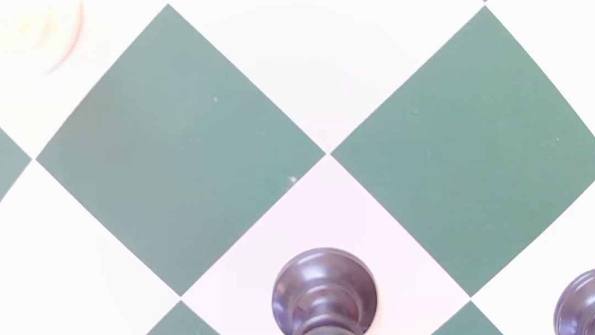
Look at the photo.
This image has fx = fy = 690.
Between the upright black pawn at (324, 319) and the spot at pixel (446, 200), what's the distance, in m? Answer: 0.030
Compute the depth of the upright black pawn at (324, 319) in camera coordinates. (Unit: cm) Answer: 10.5
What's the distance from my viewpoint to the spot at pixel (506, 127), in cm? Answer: 11.3
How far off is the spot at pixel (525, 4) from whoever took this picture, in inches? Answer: 4.3
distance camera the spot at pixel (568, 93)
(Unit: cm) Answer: 11.1
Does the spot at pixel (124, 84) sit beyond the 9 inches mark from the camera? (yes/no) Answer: No.
